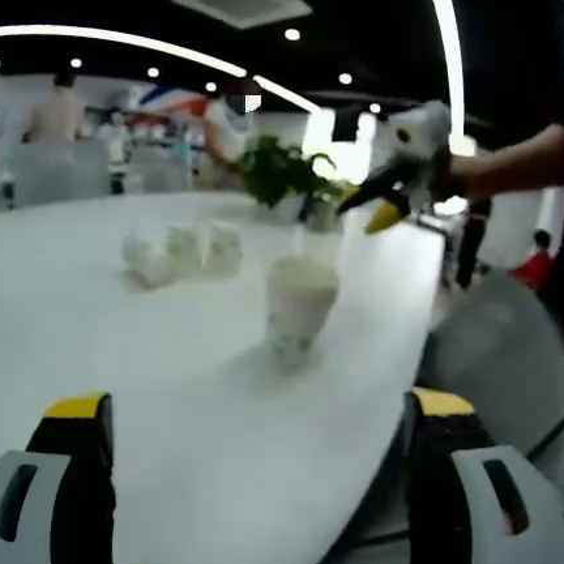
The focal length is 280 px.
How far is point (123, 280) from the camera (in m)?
0.41
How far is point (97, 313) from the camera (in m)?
0.32
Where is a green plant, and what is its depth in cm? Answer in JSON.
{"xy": [277, 171], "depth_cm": 83.0}
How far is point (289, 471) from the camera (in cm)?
17.2
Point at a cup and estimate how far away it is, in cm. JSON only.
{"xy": [303, 286], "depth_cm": 24.7}
